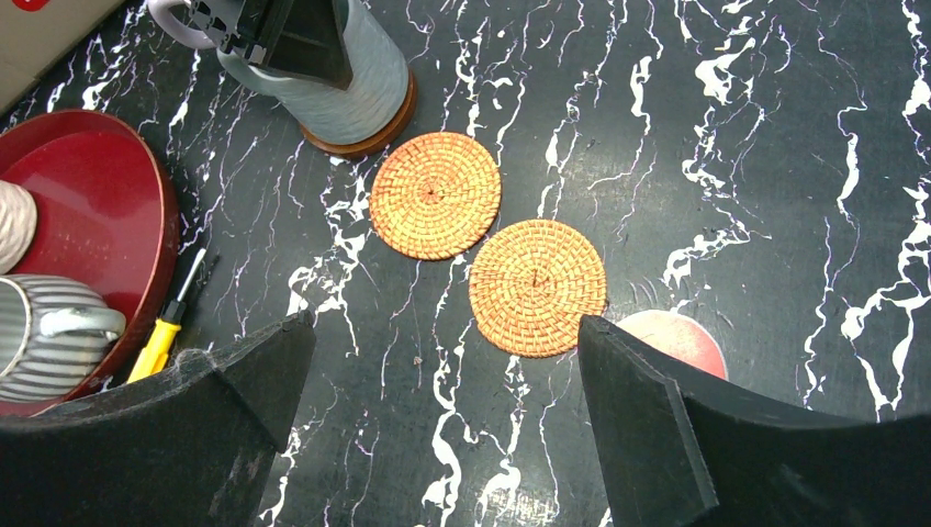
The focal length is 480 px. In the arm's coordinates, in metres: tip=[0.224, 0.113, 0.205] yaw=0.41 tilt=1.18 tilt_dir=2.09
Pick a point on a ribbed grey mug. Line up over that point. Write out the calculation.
Ribbed grey mug: at (59, 324)
Spot straight below the gripper: (524, 370)
Error right in the image ≈ -0.323 m
Error up in the image ≈ 0.036 m
Image right, in the arm's axes = (cos(yaw), sin(yaw)) = (cos(0.41), sin(0.41)) = (0.917, 0.399)
Image up, in the arm's axes = (-sin(yaw), cos(yaw)) = (-0.399, 0.917)
Move = error right · image right + error up · image up = -0.323 · (0.917, 0.399) + 0.036 · (-0.399, 0.917) = (-0.311, -0.096) m
Target = tip + move = (0.224, 0.113) + (-0.311, -0.096) = (-0.087, 0.017) m
Distance to move = √((-0.311)² + (-0.096)²) = 0.325 m
Lined up before the move (within 0.02 m)? 0.325 ≥ 0.02, so no
